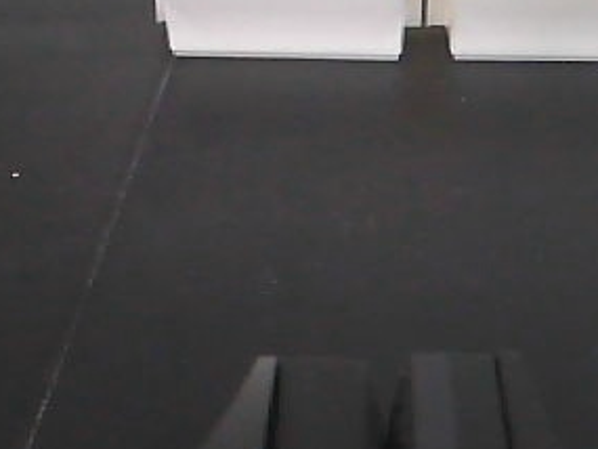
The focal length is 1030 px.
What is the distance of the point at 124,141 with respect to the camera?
502 millimetres

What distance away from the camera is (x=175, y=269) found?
414 millimetres

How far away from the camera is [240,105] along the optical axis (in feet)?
1.742

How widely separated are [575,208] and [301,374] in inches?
14.11

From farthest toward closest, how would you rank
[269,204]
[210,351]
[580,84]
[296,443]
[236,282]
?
[580,84] → [269,204] → [236,282] → [210,351] → [296,443]

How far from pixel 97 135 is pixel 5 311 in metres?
0.134

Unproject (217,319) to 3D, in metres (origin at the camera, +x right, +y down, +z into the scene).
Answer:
(-0.030, 0.035, 0.387)

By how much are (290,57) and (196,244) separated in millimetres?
188

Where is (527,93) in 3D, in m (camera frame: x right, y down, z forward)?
(0.121, -0.070, 0.540)

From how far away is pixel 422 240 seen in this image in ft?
1.405

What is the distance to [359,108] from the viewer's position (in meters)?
0.530

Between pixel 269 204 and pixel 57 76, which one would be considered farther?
pixel 57 76

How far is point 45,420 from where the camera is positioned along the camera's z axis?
34.8 cm

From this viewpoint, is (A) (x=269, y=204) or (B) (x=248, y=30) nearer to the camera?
(A) (x=269, y=204)

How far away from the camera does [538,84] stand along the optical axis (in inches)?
21.63

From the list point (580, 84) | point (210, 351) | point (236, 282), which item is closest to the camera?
point (210, 351)

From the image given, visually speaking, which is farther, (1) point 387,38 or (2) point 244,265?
(1) point 387,38

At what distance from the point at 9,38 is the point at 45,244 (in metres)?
0.216

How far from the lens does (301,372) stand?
11.0cm

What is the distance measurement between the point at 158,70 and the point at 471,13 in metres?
0.173

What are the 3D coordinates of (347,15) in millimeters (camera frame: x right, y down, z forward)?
(26, -114, 560)

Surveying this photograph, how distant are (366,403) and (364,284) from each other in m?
0.300

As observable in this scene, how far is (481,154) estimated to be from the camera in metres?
0.488
